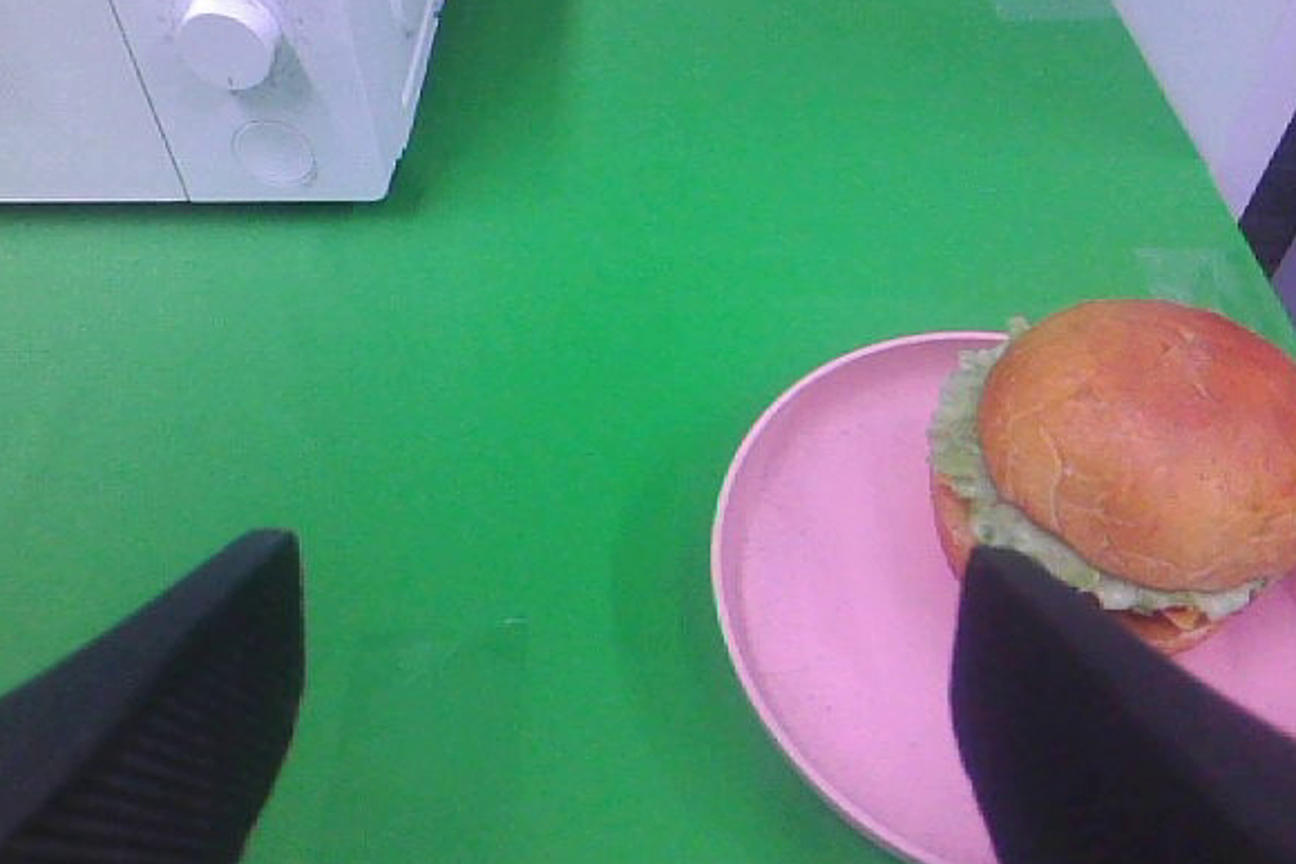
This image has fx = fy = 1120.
Q: would the plain round button at pixel 273,152 be more than 2 cm across
A: Yes.
Q: Which has the lower depth value, the plain round button at pixel 273,152 or the pink plate at pixel 834,588?
A: In this photo, of the plain round button at pixel 273,152 and the pink plate at pixel 834,588, the one closer to the camera is the pink plate.
Q: What's the as-the-crow-flies distance from the pink plate at pixel 834,588 to the burger at pixel 1138,445?
A: The distance from the pink plate at pixel 834,588 to the burger at pixel 1138,445 is 11.7 cm.
Q: Give the depth of the burger at pixel 1138,445 relative to the camera.
A: The range from the camera to the burger at pixel 1138,445 is 29.5 cm.
